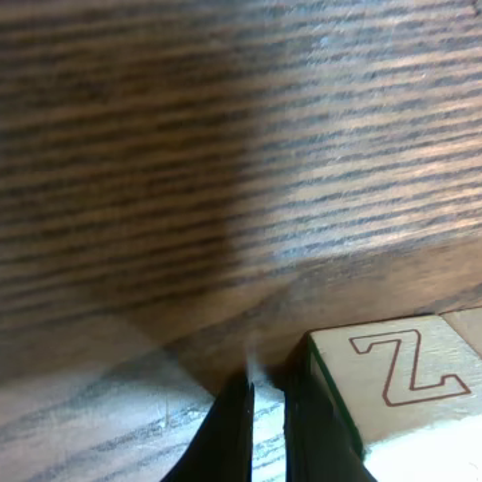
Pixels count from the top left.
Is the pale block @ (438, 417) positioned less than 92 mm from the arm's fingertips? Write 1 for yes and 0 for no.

1

